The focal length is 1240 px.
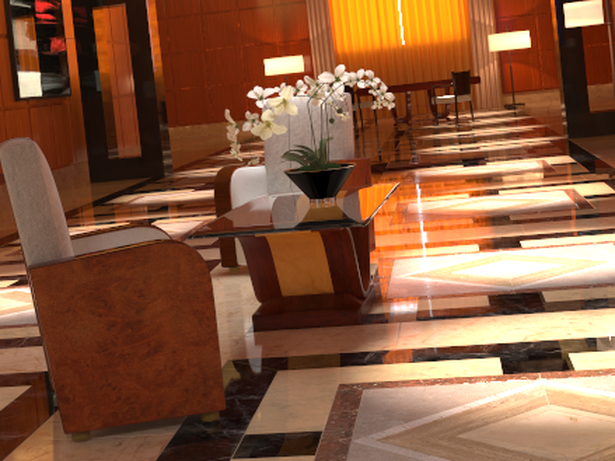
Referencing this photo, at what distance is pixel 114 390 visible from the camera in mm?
3904

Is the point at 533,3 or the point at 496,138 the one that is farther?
the point at 533,3

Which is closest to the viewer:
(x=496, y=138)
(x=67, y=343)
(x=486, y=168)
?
(x=67, y=343)

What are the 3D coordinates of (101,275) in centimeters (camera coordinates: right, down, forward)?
(-64, 14, 386)

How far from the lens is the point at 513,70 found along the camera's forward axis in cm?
2631

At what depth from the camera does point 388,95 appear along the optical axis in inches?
227

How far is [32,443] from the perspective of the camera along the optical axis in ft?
13.0

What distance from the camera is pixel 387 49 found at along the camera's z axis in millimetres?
26495

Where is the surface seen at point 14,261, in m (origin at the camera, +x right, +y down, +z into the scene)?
(-2.04, 0.22, 8.59)

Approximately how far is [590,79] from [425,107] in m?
3.42

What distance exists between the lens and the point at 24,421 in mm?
4260

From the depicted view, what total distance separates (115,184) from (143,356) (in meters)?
11.3

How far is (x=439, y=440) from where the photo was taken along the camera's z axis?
3.65m

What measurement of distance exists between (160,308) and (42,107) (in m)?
11.1

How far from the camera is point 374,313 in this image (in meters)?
5.58

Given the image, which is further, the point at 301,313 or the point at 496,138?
the point at 496,138

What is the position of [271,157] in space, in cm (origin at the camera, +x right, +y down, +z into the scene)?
(-22, -43, 732)

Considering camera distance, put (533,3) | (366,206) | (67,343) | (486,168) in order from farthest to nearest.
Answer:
(533,3) → (486,168) → (366,206) → (67,343)

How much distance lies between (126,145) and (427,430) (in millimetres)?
14997

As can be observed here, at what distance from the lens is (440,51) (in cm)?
2630

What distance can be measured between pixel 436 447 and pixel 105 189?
438 inches

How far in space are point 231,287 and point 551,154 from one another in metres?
7.11
